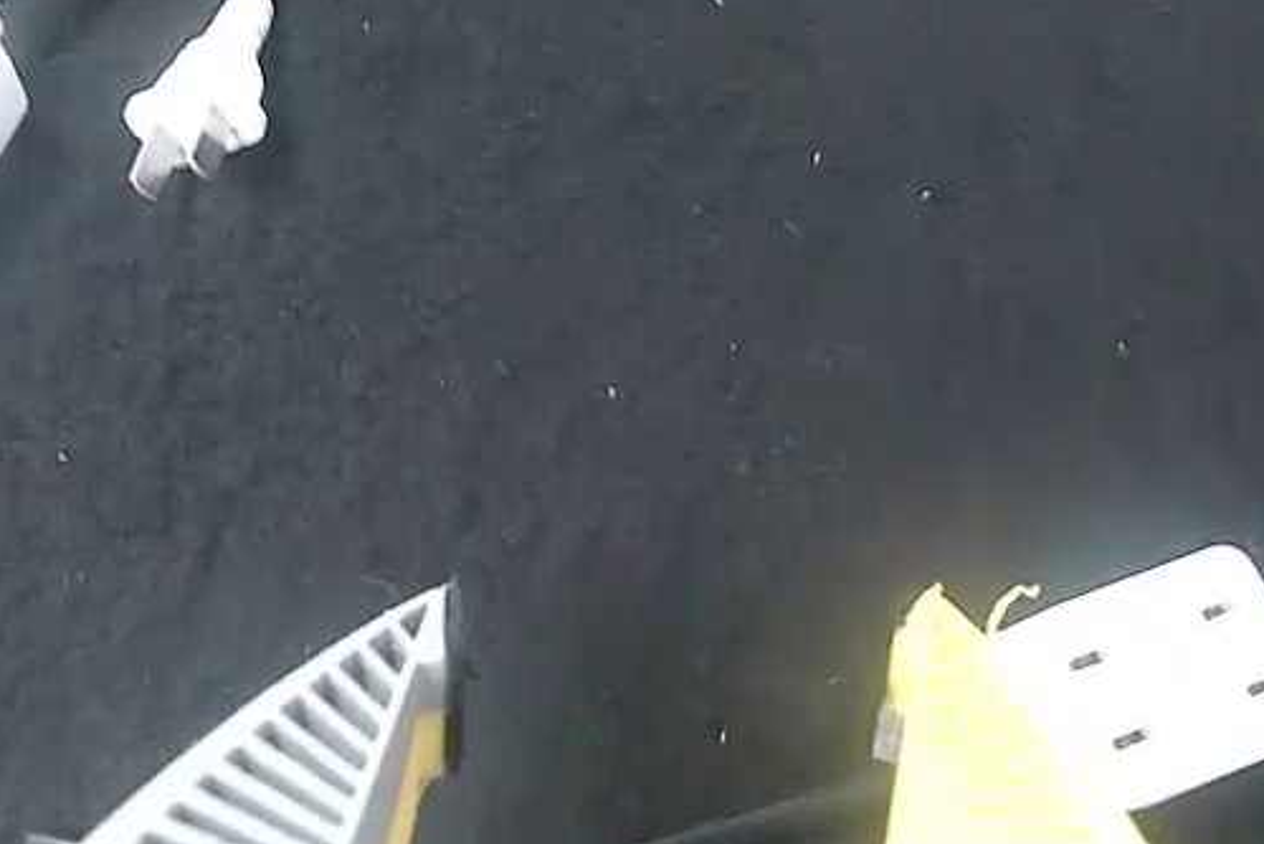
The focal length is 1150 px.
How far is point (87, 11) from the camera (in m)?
0.234
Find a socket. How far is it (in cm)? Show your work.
Location: (1163, 677)
Edges: (1129, 580), (1211, 781)
Size in pixels = √((1211 - 1129)² + (781 - 580)²) = 217 px
True size ≈ 3.0 cm
Distance = focal length × true size / size in pixels = 1150 × 3.0 / 217 = 15.9 cm
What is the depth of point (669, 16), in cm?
24.6
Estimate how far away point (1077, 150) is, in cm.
23.6
